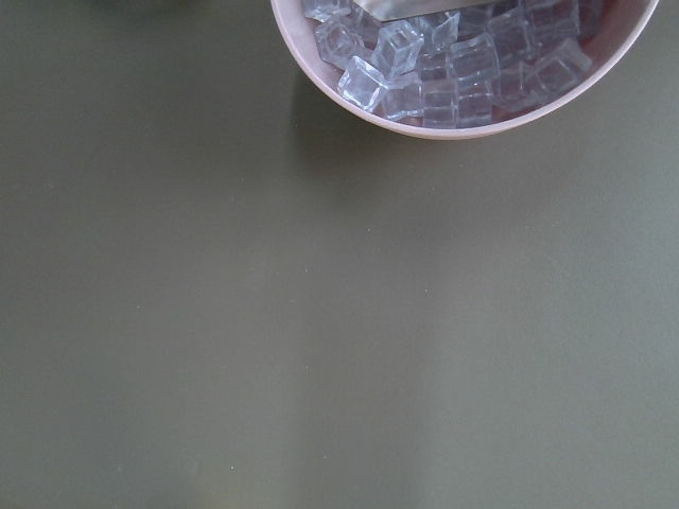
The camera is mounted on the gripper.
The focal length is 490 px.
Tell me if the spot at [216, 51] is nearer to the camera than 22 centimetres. No.
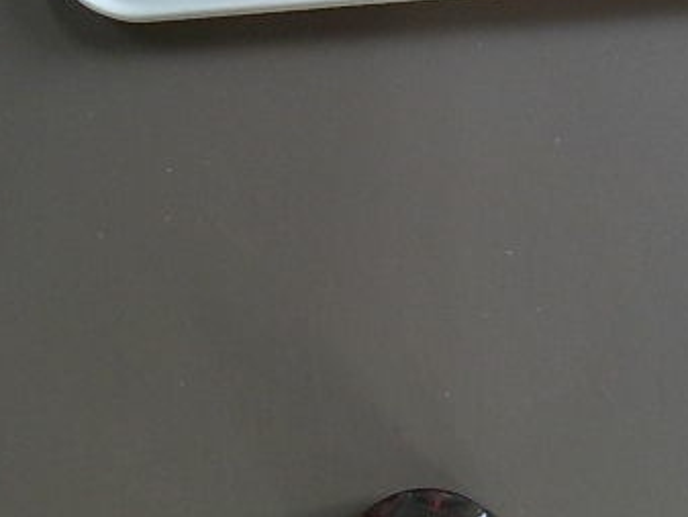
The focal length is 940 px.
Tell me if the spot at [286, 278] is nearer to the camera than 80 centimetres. Yes.
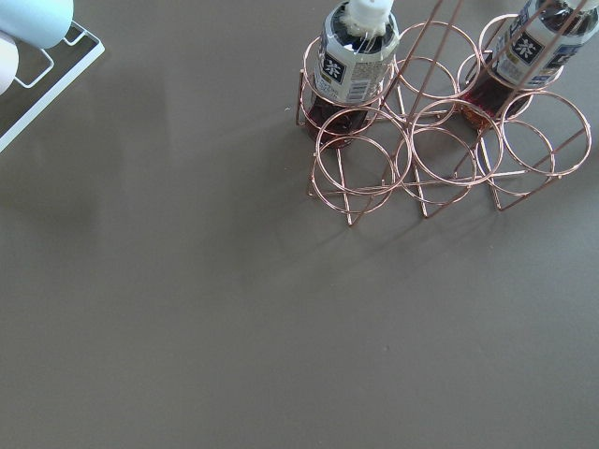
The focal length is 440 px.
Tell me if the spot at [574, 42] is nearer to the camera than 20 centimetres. No.
